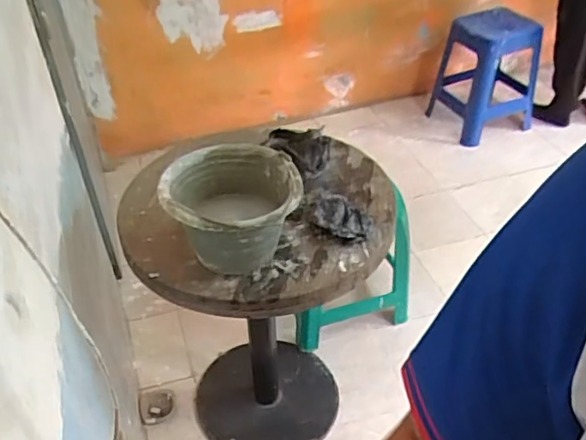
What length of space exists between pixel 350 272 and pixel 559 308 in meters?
0.849

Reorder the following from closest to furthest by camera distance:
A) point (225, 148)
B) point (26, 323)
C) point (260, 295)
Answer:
1. point (26, 323)
2. point (260, 295)
3. point (225, 148)

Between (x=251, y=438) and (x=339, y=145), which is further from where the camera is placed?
(x=251, y=438)

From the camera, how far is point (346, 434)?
161.5cm

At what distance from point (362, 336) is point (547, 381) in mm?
1676

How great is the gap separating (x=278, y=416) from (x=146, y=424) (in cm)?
40.5

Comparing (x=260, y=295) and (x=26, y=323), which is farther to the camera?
(x=260, y=295)

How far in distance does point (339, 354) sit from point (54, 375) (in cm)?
121.2

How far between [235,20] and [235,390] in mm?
1718

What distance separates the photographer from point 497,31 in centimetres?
267.1

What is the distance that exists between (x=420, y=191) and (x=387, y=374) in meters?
1.045

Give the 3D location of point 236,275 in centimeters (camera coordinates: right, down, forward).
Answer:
(-10.9, 10.7, 107.7)

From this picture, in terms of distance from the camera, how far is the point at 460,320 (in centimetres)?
33.8

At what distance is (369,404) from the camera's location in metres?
1.707

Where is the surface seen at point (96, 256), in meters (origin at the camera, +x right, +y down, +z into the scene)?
(-0.633, 0.117, 1.793)

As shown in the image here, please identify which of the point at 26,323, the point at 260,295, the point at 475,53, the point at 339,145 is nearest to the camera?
the point at 26,323

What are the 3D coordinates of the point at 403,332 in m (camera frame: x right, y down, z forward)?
(0.363, 0.382, 1.946)

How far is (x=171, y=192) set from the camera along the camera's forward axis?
1.050 meters

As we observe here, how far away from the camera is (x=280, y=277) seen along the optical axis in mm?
1077

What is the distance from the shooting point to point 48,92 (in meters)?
1.511

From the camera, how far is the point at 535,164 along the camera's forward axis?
276.0 centimetres

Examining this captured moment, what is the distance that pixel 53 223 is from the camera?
1.089 metres

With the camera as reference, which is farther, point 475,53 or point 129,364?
point 475,53
